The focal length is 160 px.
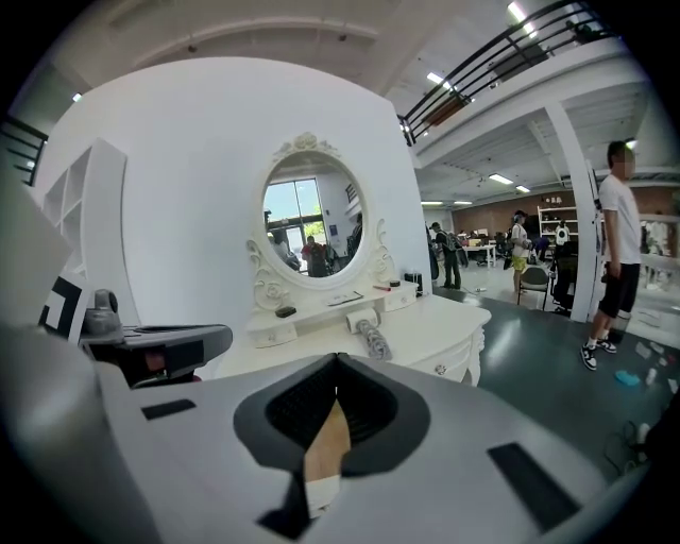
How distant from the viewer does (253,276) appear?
617 mm

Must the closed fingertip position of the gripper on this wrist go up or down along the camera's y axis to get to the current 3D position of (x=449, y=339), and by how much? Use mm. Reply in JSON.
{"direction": "down", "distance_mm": 135}

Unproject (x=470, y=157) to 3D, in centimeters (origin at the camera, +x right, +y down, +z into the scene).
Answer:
(241.5, -216.4, 204.6)

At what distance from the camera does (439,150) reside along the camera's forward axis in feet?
6.535

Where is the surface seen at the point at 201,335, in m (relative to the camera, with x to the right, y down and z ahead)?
(-0.118, 0.052, 0.109)

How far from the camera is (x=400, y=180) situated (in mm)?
778

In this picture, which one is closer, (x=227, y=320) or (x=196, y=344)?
(x=196, y=344)

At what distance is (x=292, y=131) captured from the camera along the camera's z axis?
1.946 ft

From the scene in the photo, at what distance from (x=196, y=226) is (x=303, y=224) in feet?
1.585

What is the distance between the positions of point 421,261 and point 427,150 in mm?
2748

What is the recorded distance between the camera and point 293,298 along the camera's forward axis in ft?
2.194

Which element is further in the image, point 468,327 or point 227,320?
point 227,320

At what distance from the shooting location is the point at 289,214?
2.121 feet

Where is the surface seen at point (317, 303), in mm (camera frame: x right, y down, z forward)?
(-90, 118, 672)

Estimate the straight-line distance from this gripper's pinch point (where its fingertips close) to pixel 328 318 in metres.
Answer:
0.549

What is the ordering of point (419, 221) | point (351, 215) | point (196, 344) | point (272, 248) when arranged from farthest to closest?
point (419, 221) → point (351, 215) → point (272, 248) → point (196, 344)

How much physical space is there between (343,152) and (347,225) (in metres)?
0.367

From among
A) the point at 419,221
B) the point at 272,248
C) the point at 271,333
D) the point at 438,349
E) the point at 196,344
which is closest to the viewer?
the point at 196,344

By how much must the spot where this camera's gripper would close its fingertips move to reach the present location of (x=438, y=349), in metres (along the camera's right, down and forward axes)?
(0.283, 0.150, 0.273)

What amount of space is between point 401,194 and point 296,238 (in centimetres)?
59.9

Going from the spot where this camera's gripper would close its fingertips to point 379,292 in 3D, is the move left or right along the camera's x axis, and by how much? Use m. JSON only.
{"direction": "right", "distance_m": 0.186}

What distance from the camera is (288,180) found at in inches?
24.55

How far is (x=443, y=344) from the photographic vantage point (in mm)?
386

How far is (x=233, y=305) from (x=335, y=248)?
0.527 meters

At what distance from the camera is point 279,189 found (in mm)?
618

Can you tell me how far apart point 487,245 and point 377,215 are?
4827 millimetres

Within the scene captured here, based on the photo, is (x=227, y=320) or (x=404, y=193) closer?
(x=227, y=320)
